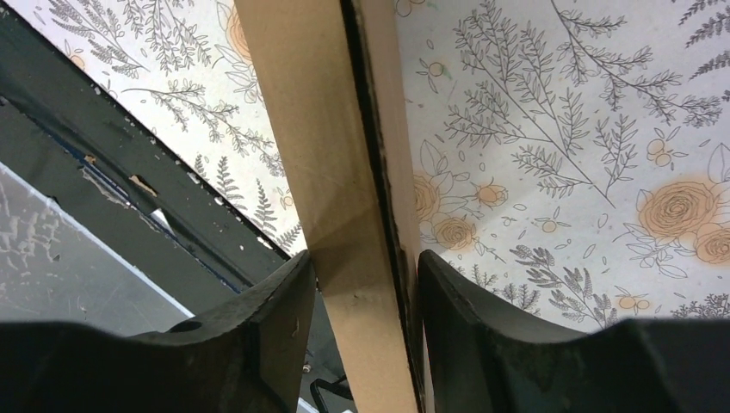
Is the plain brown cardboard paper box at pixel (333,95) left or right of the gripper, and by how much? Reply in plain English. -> For the plain brown cardboard paper box: 0.3 inches to the left.
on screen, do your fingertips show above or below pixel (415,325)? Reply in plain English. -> The fingertips appear above pixel (415,325) in the photo.
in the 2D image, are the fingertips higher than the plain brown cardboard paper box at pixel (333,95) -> No.
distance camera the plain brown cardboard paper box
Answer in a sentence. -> That's 4.0 inches.
